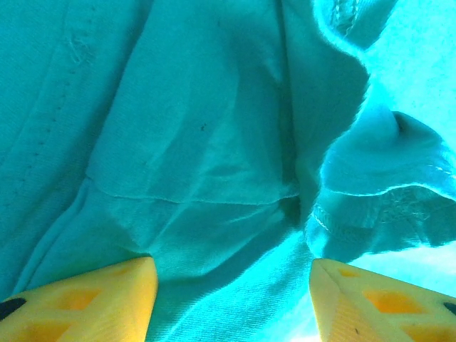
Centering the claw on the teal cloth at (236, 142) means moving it 0.1cm to the right and 3.9cm up.
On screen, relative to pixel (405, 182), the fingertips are lower.
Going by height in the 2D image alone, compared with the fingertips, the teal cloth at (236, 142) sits higher.
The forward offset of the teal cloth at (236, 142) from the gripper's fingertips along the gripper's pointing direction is 2.0cm.
